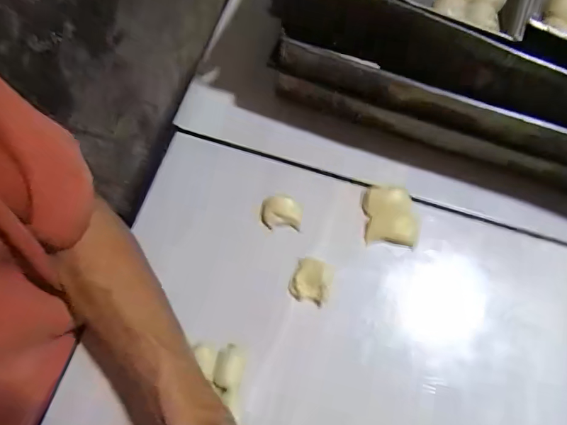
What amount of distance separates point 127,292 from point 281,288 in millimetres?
171

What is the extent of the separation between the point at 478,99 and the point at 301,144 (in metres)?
0.195

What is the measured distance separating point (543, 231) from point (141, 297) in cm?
42.7

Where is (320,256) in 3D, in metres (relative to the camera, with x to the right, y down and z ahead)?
(0.039, 0.048, 0.442)

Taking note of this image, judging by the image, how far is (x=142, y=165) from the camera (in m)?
0.530

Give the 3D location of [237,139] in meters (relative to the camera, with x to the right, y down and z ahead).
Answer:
(-0.055, -0.088, 0.493)

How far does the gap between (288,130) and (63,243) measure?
0.921 feet

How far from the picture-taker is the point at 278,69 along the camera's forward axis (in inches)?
17.46

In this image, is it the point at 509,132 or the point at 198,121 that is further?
the point at 198,121

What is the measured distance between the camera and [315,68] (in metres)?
0.419

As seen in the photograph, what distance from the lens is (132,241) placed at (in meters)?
0.360

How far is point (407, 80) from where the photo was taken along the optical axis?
0.387 metres

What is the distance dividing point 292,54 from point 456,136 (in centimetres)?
19.5

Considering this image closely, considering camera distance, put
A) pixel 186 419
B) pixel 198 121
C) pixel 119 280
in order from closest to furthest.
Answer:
pixel 186 419 → pixel 119 280 → pixel 198 121

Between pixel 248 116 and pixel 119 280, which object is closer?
pixel 119 280

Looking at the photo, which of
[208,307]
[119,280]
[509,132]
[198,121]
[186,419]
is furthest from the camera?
[198,121]

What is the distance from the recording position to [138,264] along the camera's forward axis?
0.348 meters

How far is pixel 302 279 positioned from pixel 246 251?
69 millimetres

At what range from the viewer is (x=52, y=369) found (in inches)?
15.68

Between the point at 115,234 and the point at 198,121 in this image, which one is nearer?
the point at 115,234

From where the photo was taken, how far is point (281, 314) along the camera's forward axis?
0.444m

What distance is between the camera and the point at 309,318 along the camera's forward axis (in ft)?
1.445

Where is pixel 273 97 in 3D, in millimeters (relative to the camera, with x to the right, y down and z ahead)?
(-12, -137, 485)
